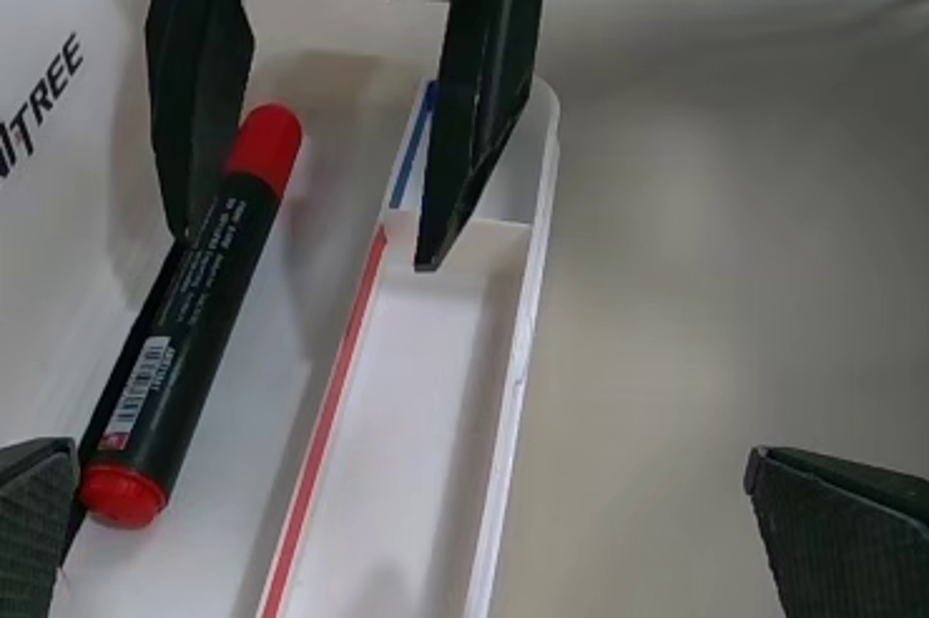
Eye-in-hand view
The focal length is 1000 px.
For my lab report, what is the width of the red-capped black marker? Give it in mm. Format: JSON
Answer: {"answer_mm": 16}
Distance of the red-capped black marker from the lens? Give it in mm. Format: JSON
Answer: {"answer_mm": 193}
